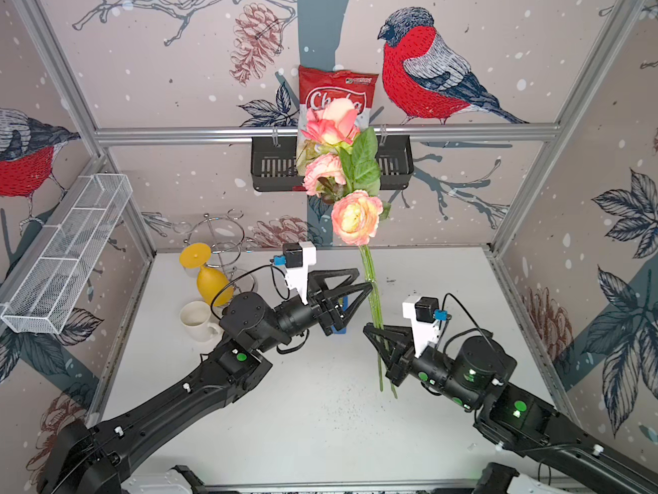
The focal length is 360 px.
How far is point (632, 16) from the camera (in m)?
0.74
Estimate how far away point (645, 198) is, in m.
0.71
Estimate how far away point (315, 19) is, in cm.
79.6
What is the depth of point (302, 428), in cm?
85.5
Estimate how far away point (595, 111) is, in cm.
87.9
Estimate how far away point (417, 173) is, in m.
1.08
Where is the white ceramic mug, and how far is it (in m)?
(194, 317), 0.984 m
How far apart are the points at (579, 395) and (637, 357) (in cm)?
21.7
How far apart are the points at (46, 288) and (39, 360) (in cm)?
16.9
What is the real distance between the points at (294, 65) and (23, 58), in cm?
56.2
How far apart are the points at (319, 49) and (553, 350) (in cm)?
98.6
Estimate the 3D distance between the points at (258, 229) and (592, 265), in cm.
91.6
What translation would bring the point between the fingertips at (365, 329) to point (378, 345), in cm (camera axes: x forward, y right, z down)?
-1.5, 1.9, 2.6
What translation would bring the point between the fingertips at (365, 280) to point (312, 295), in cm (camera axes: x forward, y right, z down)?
-2.9, -8.8, 2.4
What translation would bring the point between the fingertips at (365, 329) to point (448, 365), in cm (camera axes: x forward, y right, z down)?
-7.1, 11.8, 4.7
